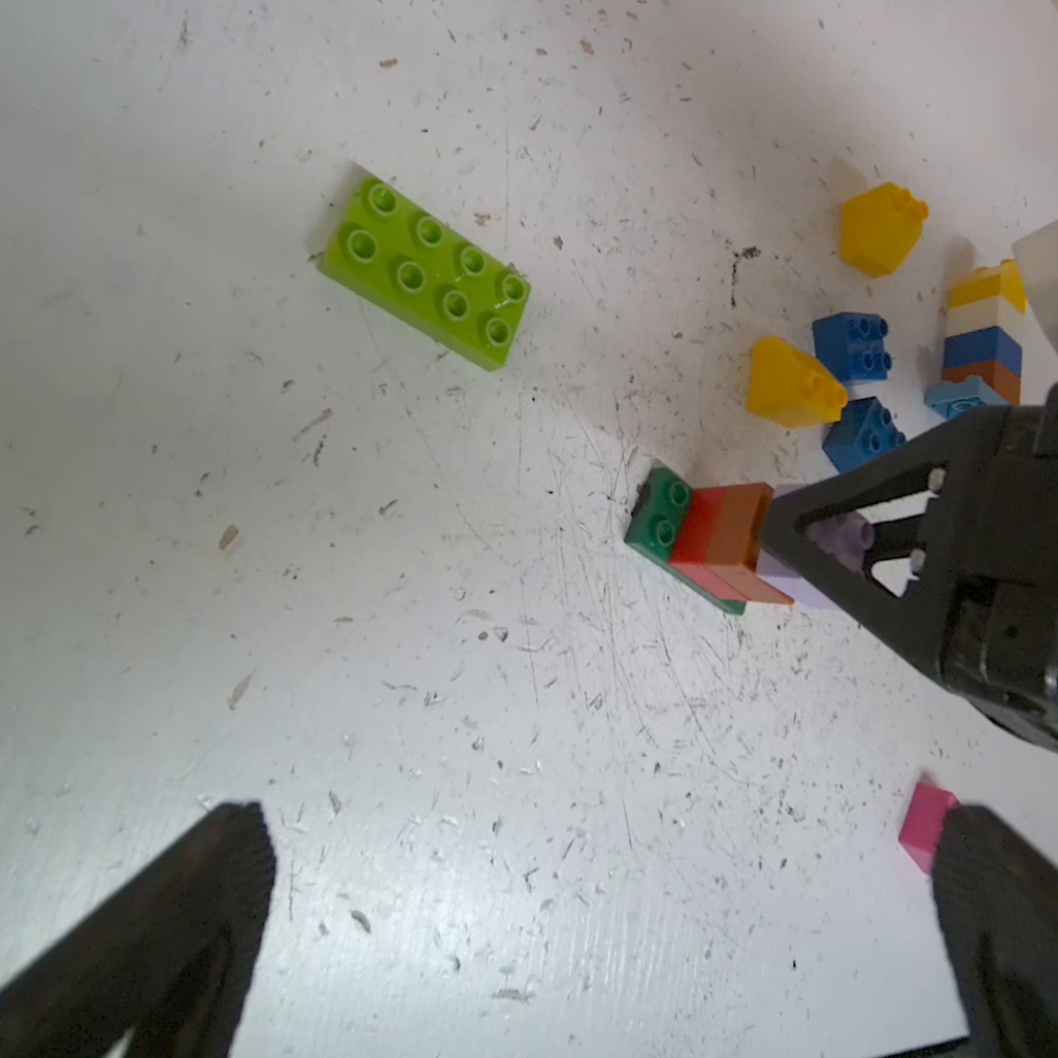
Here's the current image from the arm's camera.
Tell me the width of the lime oblong brick at 403,260 in the real world. (Unit: centimetres) -> ~3.3 centimetres.
Can u tell how long the lime oblong brick at 403,260 is
(Unit: centimetres) -> ~6.3 centimetres.
How much distance separates the camera from the yellow brick at 795,393, in centimetres? -> ~30.1 centimetres.
Need the farther of the brown lego brick at 994,371 and the lime oblong brick at 403,260 from the camera. -> The brown lego brick.
